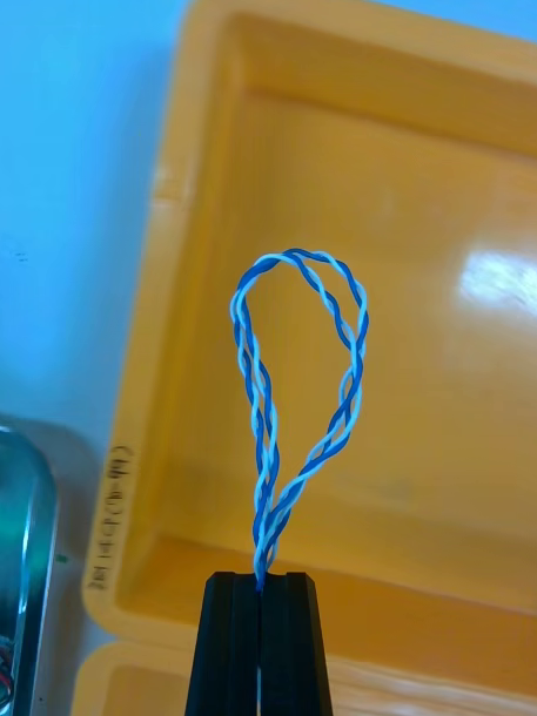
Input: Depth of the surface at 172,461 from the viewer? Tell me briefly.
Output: It's about 28.6 cm away.
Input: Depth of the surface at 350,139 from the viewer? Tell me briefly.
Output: It's about 25.7 cm away.
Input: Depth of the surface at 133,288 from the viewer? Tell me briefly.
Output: It's about 27.0 cm away.
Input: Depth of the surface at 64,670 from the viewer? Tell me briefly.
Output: It's about 31.0 cm away.
